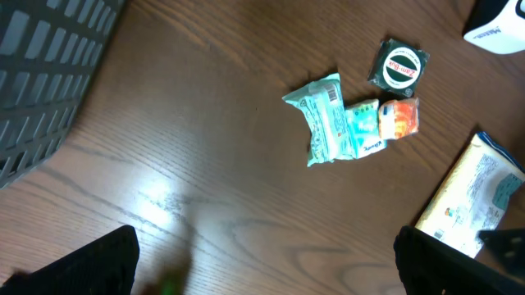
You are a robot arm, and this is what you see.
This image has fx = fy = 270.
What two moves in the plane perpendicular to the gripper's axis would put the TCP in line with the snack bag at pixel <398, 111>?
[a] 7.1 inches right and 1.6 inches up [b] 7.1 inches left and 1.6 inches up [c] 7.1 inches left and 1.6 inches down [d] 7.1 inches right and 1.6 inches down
[d]
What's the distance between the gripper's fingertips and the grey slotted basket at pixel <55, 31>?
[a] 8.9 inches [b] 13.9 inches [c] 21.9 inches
[a]
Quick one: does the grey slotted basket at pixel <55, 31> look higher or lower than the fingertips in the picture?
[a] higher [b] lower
[a]
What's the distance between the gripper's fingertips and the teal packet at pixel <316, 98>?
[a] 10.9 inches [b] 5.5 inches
[a]
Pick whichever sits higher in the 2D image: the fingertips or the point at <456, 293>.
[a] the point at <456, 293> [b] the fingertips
[b]
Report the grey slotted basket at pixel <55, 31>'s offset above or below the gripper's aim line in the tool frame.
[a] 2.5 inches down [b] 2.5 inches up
[b]
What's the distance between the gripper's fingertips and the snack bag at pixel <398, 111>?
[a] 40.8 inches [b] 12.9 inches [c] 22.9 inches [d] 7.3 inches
[b]
